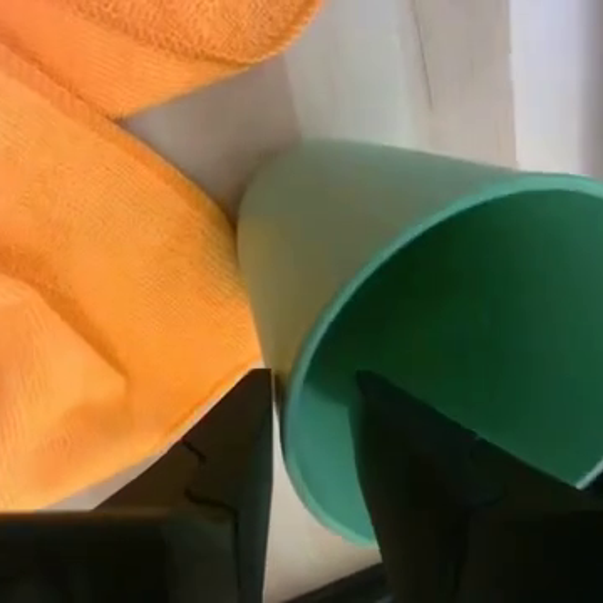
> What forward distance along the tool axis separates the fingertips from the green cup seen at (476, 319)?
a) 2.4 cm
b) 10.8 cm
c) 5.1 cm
c)
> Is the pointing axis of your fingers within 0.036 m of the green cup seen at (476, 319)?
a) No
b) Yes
a)
